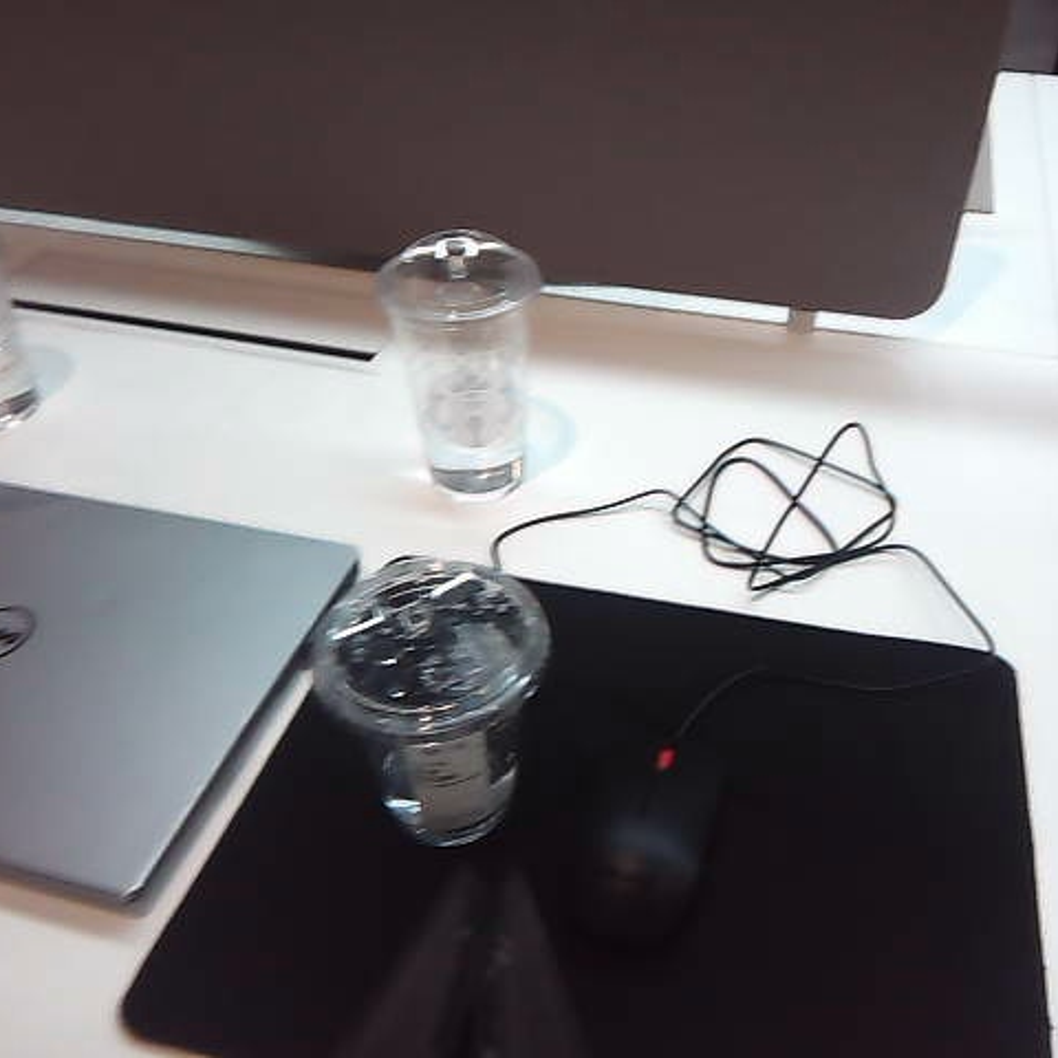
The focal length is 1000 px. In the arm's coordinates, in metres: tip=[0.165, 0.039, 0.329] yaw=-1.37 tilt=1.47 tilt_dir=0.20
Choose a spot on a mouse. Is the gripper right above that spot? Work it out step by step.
Mouse: at (651, 836)
Going straight down, the gripper lands: below the image
Error right in the image ≈ 0.032 m
Error up in the image ≈ 0.210 m
Image right, in the arm's axes = (cos(yaw), sin(yaw)) = (cos(-1.37), sin(-1.37)) = (0.199, -0.980)
Image up, in the arm's axes = (-sin(yaw), cos(yaw)) = (0.980, 0.199)
Move = error right × image right + error up × image up = 0.032 × (0.199, -0.980) + 0.210 × (0.980, 0.199) = (0.212, 0.010) m
Target = tip + move = (0.165, 0.039) + (0.212, 0.010) = (0.377, 0.049) m
Length of the move = √(0.212² + 0.010²) = 0.212 m
Lined up (within 0.02 m)? 0.212 ≥ 0.02, so no
